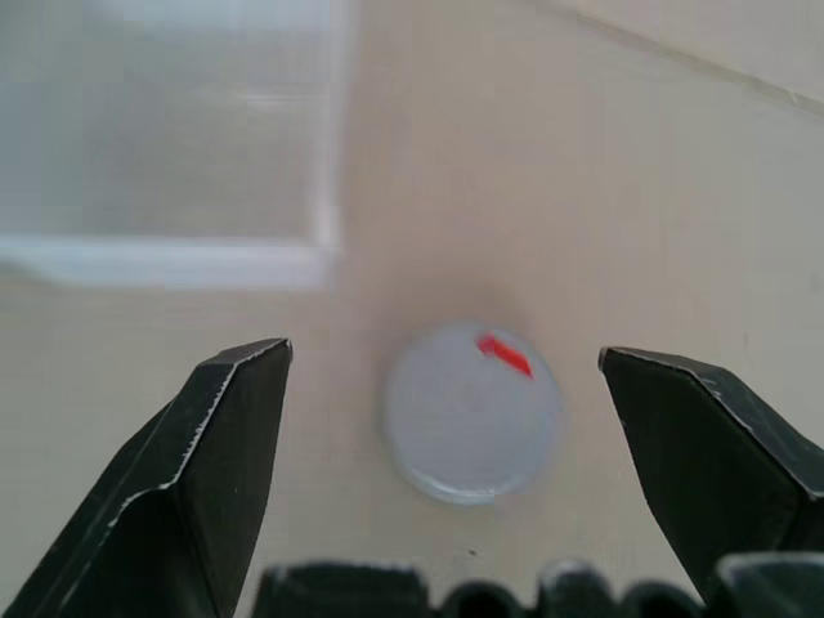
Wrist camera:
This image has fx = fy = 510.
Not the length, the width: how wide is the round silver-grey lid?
~1.9 inches
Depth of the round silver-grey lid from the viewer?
~5.8 inches
